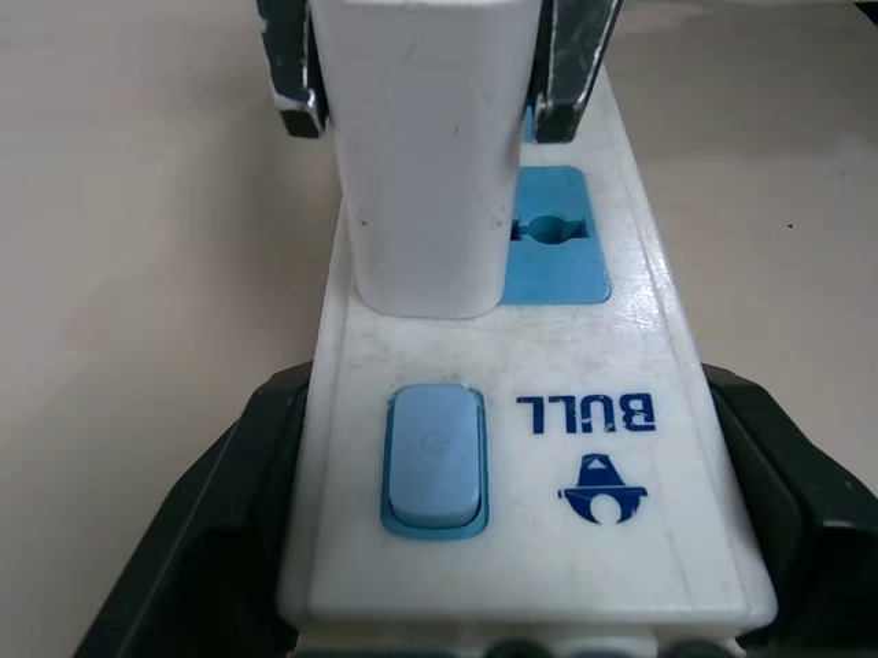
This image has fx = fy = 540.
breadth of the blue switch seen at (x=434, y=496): 0.5 inches
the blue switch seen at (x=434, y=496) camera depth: 2.6 inches
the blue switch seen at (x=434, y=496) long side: 0.8 inches
